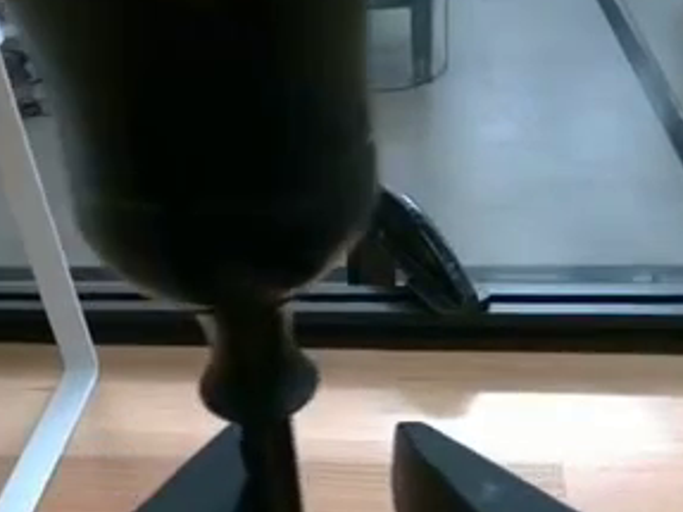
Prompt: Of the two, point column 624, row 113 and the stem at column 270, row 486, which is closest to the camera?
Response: the stem at column 270, row 486

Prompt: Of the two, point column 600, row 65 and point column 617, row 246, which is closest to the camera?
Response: point column 617, row 246

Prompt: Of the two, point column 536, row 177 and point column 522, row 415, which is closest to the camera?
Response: point column 522, row 415

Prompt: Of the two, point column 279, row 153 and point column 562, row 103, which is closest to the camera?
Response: point column 279, row 153

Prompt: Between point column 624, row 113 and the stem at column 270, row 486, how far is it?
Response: around 2.64 m

